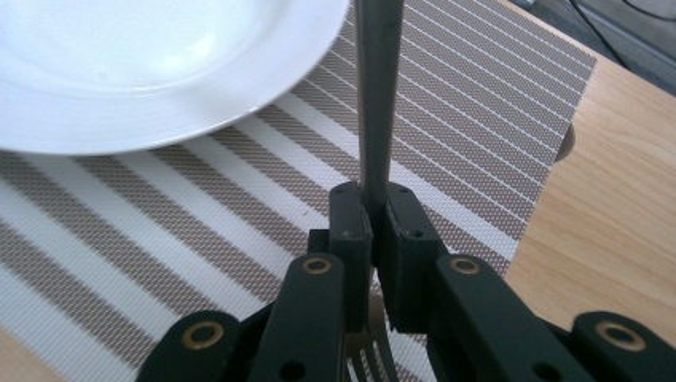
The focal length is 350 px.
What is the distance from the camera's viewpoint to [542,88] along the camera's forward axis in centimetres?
21.0

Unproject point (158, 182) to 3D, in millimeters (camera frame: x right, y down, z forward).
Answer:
(-80, -4, 154)

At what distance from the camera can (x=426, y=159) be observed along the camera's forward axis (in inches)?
7.04

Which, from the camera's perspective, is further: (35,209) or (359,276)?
(35,209)

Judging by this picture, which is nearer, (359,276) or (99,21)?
(359,276)

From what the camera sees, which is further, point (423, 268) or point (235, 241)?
point (235, 241)

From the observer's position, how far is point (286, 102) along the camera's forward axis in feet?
0.587

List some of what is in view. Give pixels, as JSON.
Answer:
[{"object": "silver metal fork", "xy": [375, 96]}]

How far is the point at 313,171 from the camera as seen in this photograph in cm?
16.7

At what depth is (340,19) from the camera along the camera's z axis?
0.157 meters

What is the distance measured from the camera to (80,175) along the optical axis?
150mm

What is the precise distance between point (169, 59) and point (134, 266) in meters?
0.100

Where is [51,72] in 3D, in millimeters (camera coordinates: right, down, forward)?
(-126, -52, 152)

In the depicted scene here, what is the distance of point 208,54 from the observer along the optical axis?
17.3cm

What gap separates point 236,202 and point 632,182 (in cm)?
21.6

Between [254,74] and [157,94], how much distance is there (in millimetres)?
40

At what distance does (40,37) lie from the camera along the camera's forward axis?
0.163m

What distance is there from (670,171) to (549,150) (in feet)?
0.255
